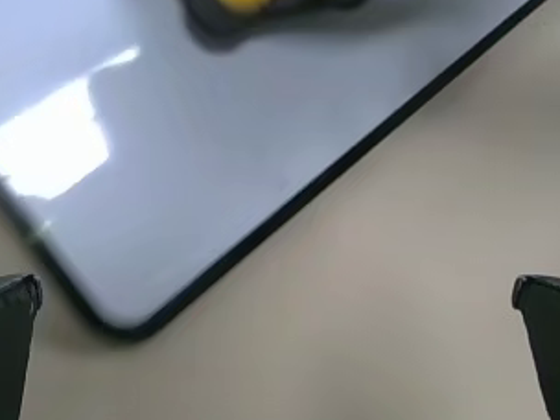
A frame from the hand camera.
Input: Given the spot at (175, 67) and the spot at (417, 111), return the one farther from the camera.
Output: The spot at (417, 111).
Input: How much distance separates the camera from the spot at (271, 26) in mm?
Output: 214 millimeters.
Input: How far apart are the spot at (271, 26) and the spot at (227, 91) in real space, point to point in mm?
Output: 27 millimeters.
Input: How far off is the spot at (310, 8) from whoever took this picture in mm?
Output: 210 millimeters.
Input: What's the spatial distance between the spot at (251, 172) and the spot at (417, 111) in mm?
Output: 79 millimeters.
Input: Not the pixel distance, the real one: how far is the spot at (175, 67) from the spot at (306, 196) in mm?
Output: 51 millimeters.
